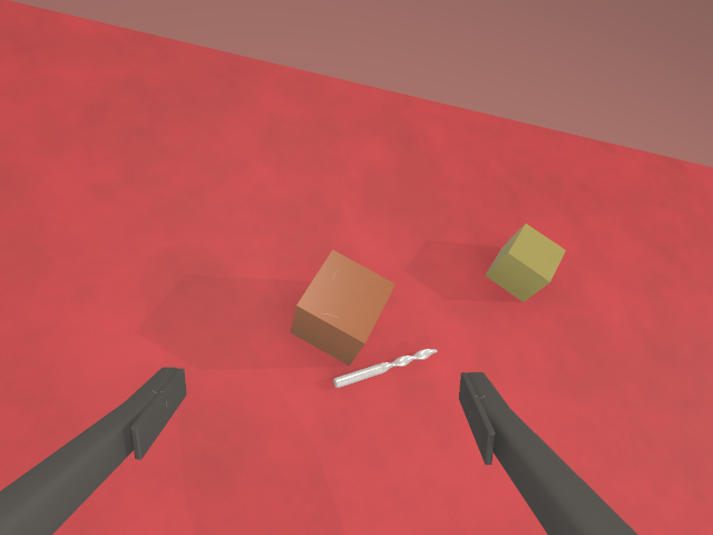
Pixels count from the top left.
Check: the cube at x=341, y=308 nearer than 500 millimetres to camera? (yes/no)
yes

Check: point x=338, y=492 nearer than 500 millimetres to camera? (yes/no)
yes

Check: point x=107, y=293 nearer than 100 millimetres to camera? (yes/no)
no

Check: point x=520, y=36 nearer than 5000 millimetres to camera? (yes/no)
yes

